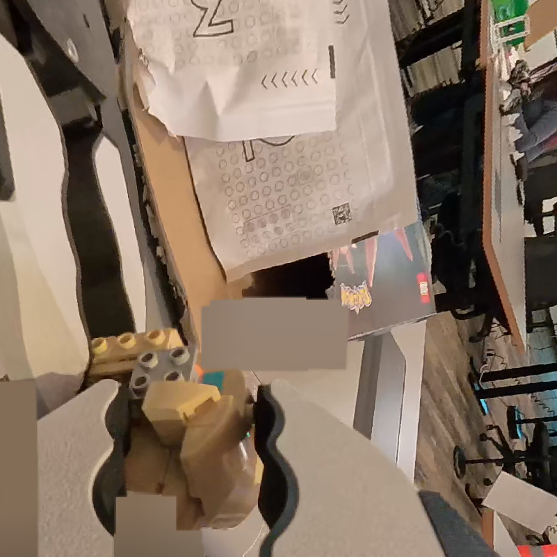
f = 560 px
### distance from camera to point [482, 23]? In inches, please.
Approximately 136.1 in.

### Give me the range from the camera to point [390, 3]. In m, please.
Its depth is about 4.500 m.

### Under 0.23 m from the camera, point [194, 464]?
yes

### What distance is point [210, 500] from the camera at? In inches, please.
Estimated at 4.5 in.

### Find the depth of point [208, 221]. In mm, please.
Looks like 418 mm.

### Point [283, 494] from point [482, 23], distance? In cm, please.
Roughly 371.0 cm in a straight line.

